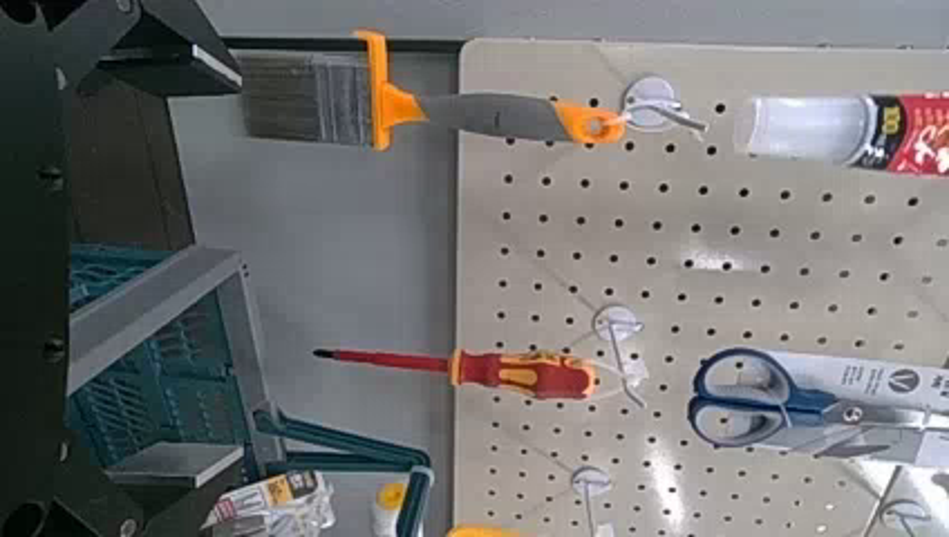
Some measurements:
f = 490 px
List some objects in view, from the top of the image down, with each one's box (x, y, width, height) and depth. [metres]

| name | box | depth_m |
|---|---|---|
| orange and gray paintbrush | [239, 31, 385, 119] | 0.281 |
| beige pegboard | [454, 40, 495, 497] | 0.373 |
| white pegboard hook | [622, 76, 85, 63] | 0.337 |
| teal plastic basket | [67, 246, 190, 233] | 0.326 |
| white pegboard hook | [593, 304, 56, 105] | 0.404 |
| blue handled scissors | [689, 349, 260, 98] | 0.427 |
| red screwdriver | [313, 349, 285, 52] | 0.327 |
| white pegboard hook | [571, 465, 42, 72] | 0.470 |
| white bottle | [372, 481, 35, 56] | 0.399 |

